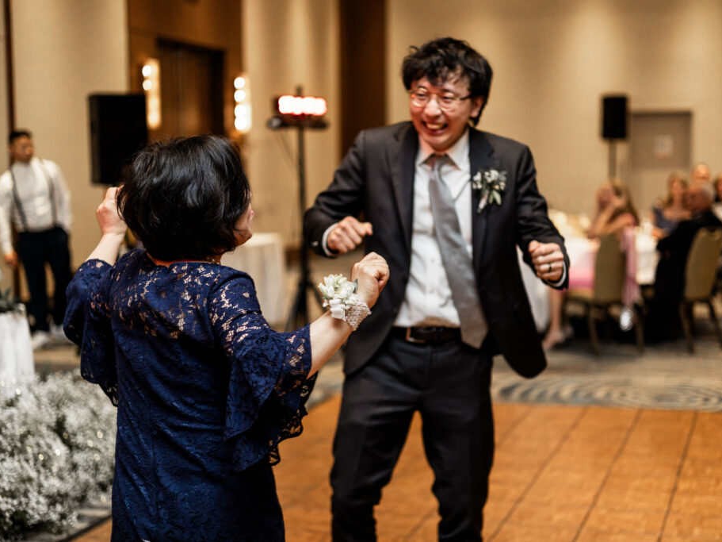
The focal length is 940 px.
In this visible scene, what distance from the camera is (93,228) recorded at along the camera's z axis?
8294mm

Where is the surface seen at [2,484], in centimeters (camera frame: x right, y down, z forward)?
(-125, 74, 327)

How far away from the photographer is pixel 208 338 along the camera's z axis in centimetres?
151

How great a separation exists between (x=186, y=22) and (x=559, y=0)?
18.3 ft

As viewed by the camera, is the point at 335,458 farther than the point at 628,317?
No

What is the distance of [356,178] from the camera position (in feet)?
8.84

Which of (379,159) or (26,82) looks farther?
(26,82)

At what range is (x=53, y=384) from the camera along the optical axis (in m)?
3.95

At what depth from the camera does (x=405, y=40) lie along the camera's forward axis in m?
13.5

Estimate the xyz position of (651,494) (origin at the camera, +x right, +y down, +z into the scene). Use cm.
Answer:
(117, 90, 380)

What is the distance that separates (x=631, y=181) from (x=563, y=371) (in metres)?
7.04

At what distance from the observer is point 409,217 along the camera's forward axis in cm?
254

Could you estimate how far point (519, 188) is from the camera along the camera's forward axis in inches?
102

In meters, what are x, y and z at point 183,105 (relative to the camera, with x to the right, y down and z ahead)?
(-1.93, -1.80, 10.21)

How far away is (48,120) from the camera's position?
25.6ft

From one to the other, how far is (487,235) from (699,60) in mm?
11040

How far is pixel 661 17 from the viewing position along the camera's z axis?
1246 cm

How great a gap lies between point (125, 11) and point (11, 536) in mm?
6600

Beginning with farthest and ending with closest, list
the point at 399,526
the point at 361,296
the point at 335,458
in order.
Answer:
the point at 399,526
the point at 335,458
the point at 361,296

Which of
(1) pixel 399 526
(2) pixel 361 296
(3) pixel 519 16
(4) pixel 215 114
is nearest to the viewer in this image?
(2) pixel 361 296

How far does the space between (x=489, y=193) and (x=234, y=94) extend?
349 inches

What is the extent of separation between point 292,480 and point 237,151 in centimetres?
267

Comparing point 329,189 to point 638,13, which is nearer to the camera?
point 329,189
